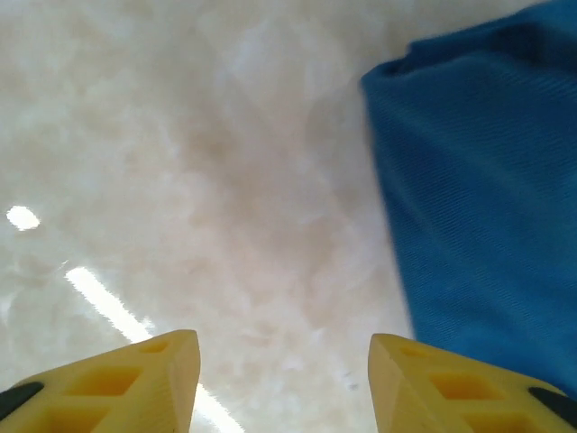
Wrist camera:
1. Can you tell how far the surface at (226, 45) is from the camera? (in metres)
0.171 m.
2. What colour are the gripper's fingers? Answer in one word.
Yellow
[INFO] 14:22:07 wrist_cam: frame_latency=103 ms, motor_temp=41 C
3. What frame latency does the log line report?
103 ms
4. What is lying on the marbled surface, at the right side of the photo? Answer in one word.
Cloth
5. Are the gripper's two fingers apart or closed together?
The two fingers are apart, with a gap between them.
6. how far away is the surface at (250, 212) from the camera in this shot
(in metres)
0.186 m.
